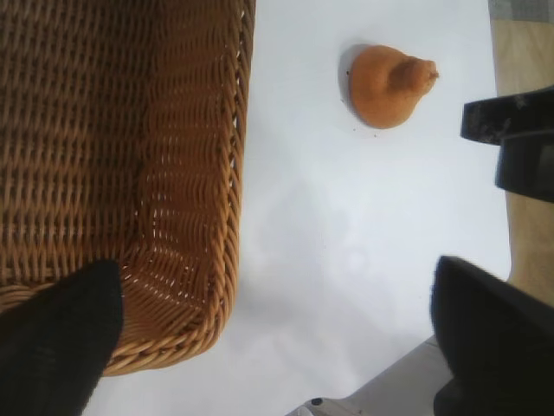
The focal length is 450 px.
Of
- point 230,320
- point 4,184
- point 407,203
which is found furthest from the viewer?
point 407,203

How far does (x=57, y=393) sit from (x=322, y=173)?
0.342 metres

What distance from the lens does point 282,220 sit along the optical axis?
1.280ft

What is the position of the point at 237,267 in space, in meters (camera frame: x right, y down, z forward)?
(-0.024, 0.039, 0.245)

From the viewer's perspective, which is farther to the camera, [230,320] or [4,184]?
[230,320]

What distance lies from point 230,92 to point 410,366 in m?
0.411

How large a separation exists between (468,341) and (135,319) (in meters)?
0.187

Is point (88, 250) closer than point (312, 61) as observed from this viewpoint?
Yes

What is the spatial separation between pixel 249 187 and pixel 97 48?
151mm

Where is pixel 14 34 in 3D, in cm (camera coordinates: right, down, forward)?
(-14.7, -8.9, 24.4)

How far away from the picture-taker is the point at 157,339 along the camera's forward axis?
221mm

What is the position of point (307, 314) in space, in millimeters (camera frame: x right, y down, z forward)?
(25, 111, 420)

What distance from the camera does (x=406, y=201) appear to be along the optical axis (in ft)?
1.657

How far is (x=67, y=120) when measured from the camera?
264 mm

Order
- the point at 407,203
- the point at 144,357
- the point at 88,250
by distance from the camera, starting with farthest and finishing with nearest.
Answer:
the point at 407,203, the point at 88,250, the point at 144,357

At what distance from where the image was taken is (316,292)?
0.425m

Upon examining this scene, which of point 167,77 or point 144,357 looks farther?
point 167,77

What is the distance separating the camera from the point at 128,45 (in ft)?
0.938

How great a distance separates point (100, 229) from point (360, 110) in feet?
0.866

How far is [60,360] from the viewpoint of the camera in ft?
0.299

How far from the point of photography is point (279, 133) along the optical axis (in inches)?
14.90

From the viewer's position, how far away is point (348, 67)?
42.1 cm

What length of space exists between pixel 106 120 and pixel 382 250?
32.1 centimetres
